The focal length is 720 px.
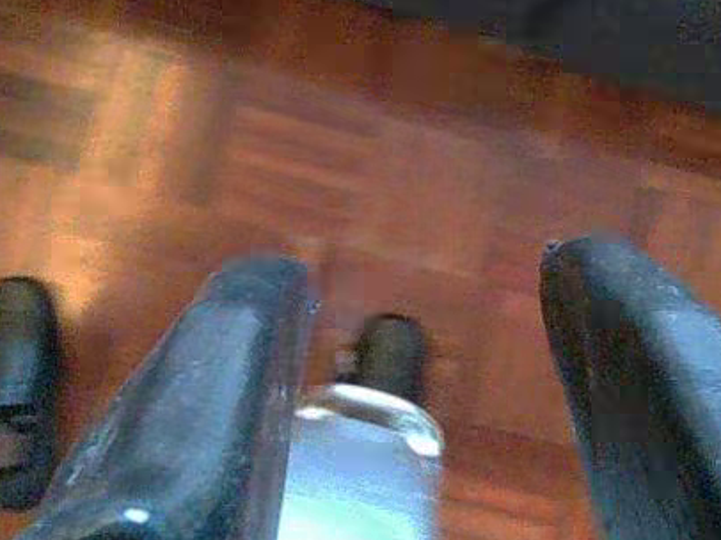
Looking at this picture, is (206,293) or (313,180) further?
(313,180)

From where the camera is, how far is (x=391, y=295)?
2.238ft

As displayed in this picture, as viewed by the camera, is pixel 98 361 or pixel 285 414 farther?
pixel 98 361

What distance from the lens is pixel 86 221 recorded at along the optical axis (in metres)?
0.683

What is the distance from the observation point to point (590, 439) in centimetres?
8.6

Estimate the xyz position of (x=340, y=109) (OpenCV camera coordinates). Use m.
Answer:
(-0.021, -0.154, 0.675)

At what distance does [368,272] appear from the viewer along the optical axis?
2.236 ft

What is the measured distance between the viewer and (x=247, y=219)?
679 millimetres

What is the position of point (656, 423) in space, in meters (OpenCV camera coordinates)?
(0.027, 0.014, 0.065)

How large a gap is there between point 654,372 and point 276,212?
24.65 inches

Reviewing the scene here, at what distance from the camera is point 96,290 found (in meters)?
0.685

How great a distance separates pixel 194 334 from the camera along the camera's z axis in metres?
0.071

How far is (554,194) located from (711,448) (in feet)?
2.094

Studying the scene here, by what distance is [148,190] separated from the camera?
0.679m

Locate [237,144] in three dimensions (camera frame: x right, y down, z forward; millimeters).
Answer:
(-118, -120, 676)

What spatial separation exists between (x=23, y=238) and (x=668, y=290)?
70.5 centimetres

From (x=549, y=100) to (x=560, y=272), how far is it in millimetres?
611

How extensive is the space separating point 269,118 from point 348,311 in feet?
0.656

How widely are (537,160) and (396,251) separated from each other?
6.32 inches

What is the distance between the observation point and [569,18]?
577mm
